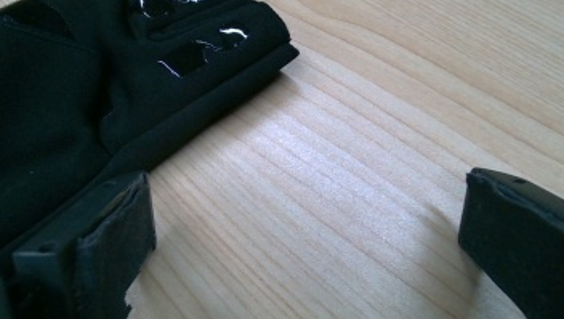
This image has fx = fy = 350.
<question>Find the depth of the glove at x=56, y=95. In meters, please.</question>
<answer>approx. 0.110 meters</answer>
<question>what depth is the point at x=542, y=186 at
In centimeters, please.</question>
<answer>approx. 11.6 centimeters</answer>
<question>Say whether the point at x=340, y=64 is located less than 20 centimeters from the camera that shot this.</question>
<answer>yes</answer>
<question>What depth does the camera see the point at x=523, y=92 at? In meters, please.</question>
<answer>approx. 0.134 meters</answer>
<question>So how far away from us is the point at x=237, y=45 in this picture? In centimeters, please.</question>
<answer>approx. 12.4 centimeters</answer>
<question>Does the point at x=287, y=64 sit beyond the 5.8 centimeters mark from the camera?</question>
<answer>yes</answer>
